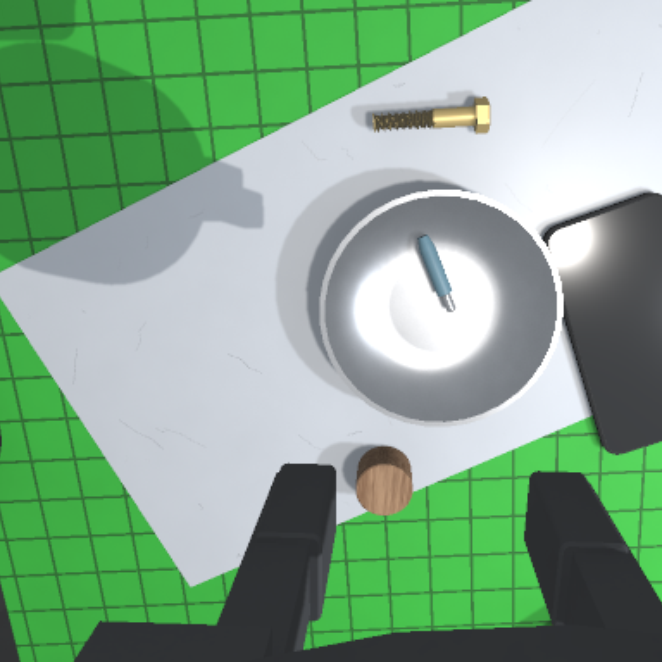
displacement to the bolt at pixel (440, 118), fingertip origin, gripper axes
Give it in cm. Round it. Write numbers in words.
right two centimetres / up eight centimetres / forward twenty-four centimetres

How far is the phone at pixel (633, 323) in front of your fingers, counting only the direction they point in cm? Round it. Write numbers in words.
twenty-four centimetres

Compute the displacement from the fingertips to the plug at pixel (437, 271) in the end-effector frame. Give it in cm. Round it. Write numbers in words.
right one centimetre / up zero centimetres / forward twenty-four centimetres

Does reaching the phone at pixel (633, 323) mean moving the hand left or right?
right

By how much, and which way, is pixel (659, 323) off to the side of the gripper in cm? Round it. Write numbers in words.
right fourteen centimetres

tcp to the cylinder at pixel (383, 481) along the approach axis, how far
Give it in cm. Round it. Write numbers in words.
twenty-three centimetres

